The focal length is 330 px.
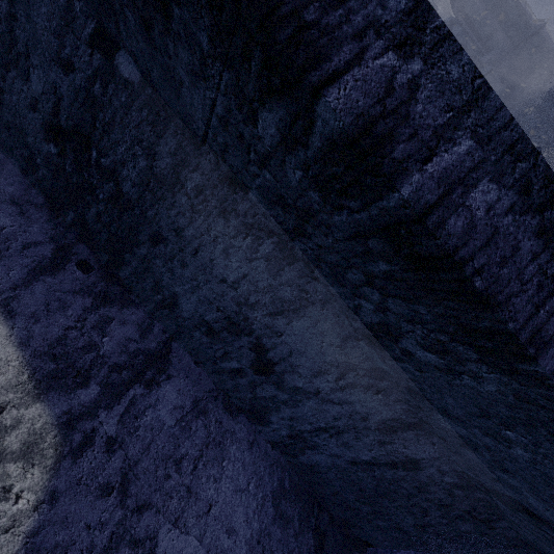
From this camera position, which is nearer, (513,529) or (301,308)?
(301,308)

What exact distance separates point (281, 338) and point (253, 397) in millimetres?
1046

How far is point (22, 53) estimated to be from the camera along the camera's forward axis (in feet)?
8.48

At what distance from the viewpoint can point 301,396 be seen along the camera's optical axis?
3422 millimetres

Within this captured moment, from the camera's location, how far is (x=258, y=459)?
3857mm

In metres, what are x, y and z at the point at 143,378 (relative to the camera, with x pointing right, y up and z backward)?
(-1.35, -1.02, -3.34)

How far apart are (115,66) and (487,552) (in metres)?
5.44

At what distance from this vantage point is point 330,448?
368cm

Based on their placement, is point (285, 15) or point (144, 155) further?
point (144, 155)

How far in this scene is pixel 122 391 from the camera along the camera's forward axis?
315 centimetres

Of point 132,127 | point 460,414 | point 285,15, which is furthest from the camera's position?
point 132,127

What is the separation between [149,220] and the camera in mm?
2997

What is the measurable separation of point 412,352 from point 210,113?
192 cm

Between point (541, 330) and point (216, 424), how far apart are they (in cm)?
320

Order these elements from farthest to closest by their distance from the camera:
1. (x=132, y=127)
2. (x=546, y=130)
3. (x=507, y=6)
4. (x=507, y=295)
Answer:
(x=507, y=6) > (x=546, y=130) > (x=132, y=127) > (x=507, y=295)

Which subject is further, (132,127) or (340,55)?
(132,127)

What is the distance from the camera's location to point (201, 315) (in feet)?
11.1

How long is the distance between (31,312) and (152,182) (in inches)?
62.8

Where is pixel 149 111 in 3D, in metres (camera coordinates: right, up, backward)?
(-0.97, 1.26, -2.43)

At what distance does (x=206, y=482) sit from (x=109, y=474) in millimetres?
958

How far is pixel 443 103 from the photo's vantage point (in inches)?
50.5

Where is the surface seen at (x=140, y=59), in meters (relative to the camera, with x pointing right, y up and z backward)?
(-0.90, 1.44, -2.10)

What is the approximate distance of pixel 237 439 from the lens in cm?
379
